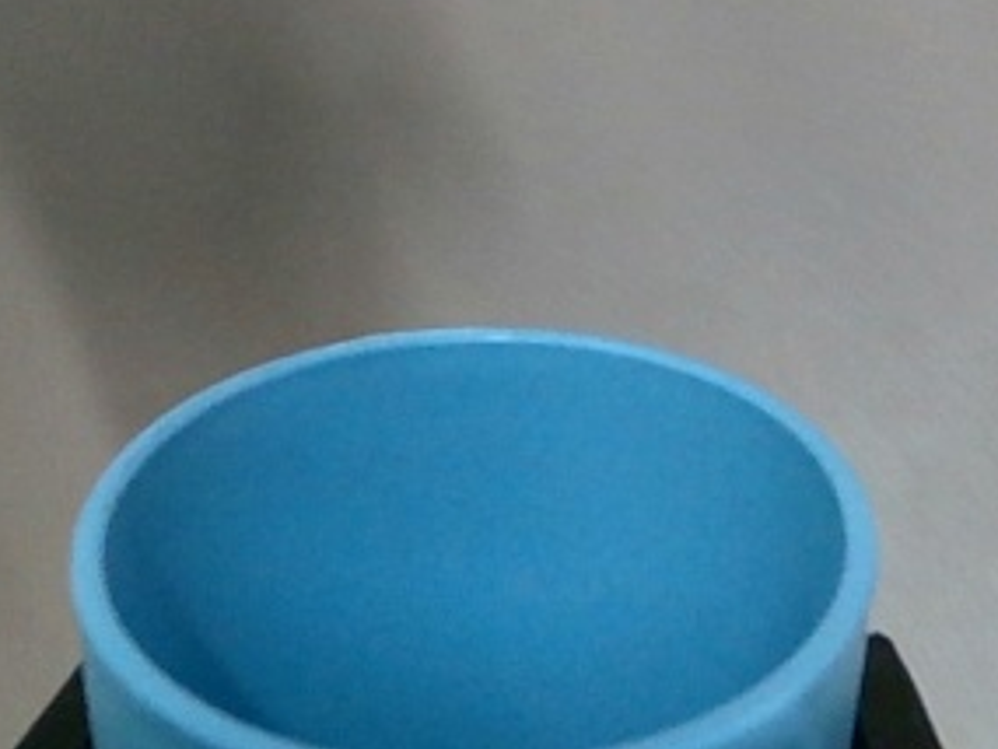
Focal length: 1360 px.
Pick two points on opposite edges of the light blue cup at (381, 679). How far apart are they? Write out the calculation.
Actual size ≈ 6.7 cm
Opposite edges: (89, 679), (856, 679)
Size in pixels = 856 − 89 = 767 px
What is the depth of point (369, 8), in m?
0.31
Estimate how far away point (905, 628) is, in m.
0.33
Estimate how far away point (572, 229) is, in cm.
31.6
